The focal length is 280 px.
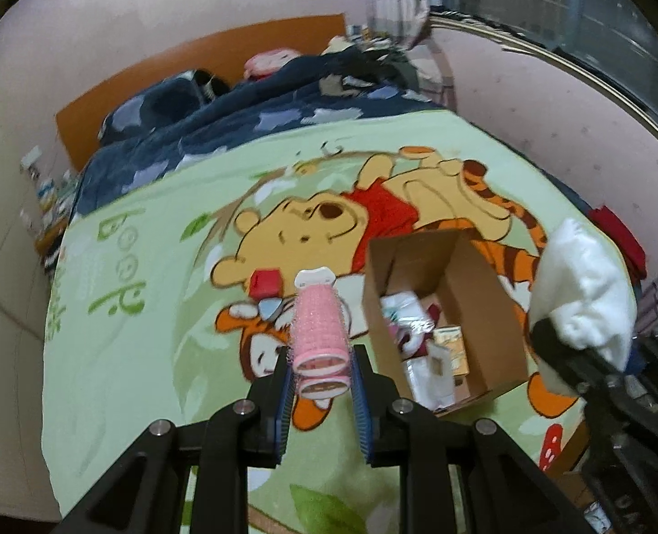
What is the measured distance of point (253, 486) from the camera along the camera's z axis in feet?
0.995

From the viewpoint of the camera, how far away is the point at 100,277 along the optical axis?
55.2cm

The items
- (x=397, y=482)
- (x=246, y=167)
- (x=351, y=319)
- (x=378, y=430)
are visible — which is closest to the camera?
(x=378, y=430)

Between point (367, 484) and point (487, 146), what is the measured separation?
1058 millimetres

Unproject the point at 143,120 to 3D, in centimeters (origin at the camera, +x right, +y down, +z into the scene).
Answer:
(-99.5, -81.3, 111.2)

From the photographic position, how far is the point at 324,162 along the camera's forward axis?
748 mm

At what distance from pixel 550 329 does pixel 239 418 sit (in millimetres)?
123

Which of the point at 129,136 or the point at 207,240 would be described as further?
the point at 129,136

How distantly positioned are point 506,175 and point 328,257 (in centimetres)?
64.9

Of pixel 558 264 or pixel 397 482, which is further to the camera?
pixel 397 482

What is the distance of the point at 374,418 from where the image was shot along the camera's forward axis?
72 mm

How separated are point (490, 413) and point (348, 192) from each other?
21.93 inches

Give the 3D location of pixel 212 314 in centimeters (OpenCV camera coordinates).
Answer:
(-21.8, 8.7, 48.7)

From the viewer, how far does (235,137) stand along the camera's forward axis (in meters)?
0.906

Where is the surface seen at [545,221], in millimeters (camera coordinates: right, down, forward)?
(598, -136, 596)

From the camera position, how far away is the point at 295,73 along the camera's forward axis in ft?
3.821

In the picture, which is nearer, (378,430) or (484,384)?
(378,430)

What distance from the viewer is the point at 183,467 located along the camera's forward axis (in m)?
0.057

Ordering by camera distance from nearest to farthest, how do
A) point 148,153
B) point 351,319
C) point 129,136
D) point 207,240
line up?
point 351,319 < point 207,240 < point 148,153 < point 129,136

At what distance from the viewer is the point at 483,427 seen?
0.062 metres

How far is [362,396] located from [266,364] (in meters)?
0.378

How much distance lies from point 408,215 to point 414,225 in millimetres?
35

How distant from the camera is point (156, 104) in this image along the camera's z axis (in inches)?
43.40
